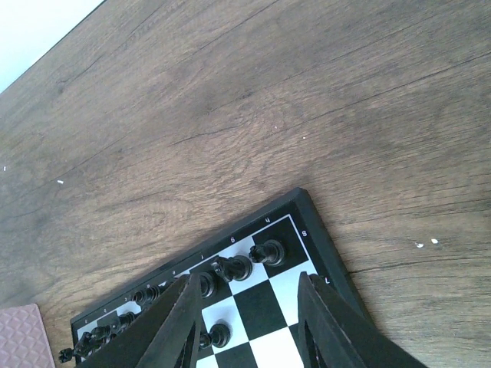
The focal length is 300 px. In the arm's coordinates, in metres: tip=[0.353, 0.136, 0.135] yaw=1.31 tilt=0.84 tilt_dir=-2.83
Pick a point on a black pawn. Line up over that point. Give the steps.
Black pawn: pixel (268, 253)
Where the gripper would land: (337, 275)
Gap right in the picture ≈ -0.036 m
Gap up in the picture ≈ 0.013 m
Picture right, in the arm's axes = (cos(yaw), sin(yaw)) = (cos(1.31), sin(1.31)) = (0.258, 0.966)
Picture up, in the arm's axes = (-sin(yaw), cos(yaw)) = (-0.966, 0.258)
Move = gap right × picture right + gap up × picture up = -0.036 × (0.258, 0.966) + 0.013 × (-0.966, 0.258) = (-0.022, -0.031) m
Goal = tip + move = (0.353, 0.136) + (-0.022, -0.031) = (0.331, 0.105) m
Distance to move = √((-0.022)² + (-0.031)²) = 0.038 m
Already lined up (within 0.02 m)? 0.038 ≥ 0.02, so no
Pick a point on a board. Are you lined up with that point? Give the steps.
Board: pixel (258, 307)
Where the gripper would land: (337, 275)
Gap right in the picture ≈ -0.054 m
Gap up in the picture ≈ -0.023 m
Picture right, in the arm's axes = (cos(yaw), sin(yaw)) = (cos(1.31), sin(1.31)) = (0.258, 0.966)
Picture up, in the arm's axes = (-sin(yaw), cos(yaw)) = (-0.966, 0.258)
Move = gap right × picture right + gap up × picture up = -0.054 × (0.258, 0.966) + (-0.023) × (-0.966, 0.258) = (0.008, -0.058) m
Goal = tip + move = (0.353, 0.136) + (0.008, -0.058) = (0.361, 0.078) m
Distance to move = √(0.008² + (-0.058)²) = 0.059 m
Lined up (within 0.02 m)? 0.059 ≥ 0.02, so no
